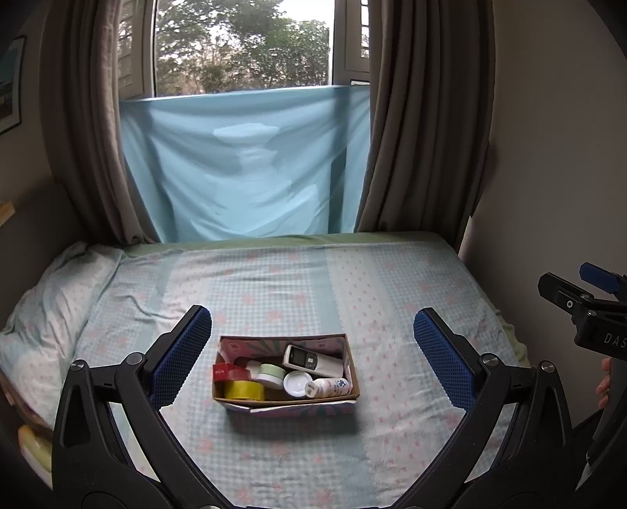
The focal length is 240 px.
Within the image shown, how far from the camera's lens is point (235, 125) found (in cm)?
103.8

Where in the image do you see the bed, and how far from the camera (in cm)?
(392, 282), 84.3 cm

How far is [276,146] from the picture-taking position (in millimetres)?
1098

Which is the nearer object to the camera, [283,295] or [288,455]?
[288,455]

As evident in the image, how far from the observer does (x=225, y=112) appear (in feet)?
3.241

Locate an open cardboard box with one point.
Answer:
[285, 402]

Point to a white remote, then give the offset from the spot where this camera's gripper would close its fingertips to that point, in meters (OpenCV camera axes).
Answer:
(310,358), offset (-0.001, 0.223, 0.420)

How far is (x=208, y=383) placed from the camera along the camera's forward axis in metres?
0.528

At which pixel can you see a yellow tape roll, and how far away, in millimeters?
(244, 390), 455 millimeters

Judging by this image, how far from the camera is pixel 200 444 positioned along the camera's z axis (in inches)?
15.11

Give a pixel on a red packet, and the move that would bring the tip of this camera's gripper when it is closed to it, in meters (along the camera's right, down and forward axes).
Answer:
(229, 371), offset (-0.183, 0.231, 0.345)

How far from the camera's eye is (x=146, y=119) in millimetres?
907

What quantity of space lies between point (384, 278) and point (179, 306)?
75.6 cm

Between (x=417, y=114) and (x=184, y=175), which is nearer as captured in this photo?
(x=417, y=114)

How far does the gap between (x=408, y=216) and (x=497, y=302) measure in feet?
2.204

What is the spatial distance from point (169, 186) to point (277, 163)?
2.162ft

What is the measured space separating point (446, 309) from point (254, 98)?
4.013 feet

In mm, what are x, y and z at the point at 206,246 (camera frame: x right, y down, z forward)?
(-484, -35, 1039)

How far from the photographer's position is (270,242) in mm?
1065

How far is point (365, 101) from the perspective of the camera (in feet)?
3.091

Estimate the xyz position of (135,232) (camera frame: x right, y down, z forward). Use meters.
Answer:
(-0.972, -0.118, 1.072)

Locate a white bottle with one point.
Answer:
(327, 388)

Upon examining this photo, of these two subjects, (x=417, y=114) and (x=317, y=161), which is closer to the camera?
(x=417, y=114)
